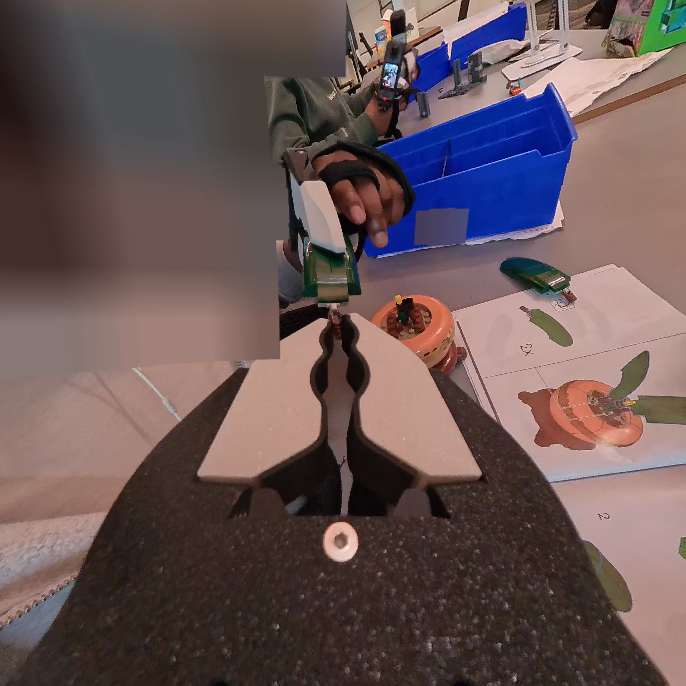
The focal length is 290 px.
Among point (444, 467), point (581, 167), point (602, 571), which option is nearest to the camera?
point (444, 467)

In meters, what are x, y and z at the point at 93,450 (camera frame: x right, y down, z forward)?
(-0.162, 0.069, 0.186)

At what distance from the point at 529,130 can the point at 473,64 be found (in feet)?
2.470

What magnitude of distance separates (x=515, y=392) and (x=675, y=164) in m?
0.395

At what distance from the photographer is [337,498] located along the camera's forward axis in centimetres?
25.3

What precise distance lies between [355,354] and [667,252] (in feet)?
1.255

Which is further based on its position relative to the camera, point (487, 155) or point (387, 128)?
point (387, 128)

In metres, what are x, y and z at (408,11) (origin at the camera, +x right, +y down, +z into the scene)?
(0.771, -3.920, 3.405)

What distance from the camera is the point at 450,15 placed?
4.930 meters

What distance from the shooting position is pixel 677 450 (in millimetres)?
187

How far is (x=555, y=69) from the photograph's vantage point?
24.74 inches

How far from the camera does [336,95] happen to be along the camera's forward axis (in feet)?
3.071

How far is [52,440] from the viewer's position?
0.175 m

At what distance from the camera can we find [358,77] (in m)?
2.973

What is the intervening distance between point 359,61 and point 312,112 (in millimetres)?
3395

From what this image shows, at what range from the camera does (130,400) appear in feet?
0.700

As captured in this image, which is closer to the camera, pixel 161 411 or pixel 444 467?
pixel 444 467

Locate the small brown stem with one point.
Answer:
(336, 327)
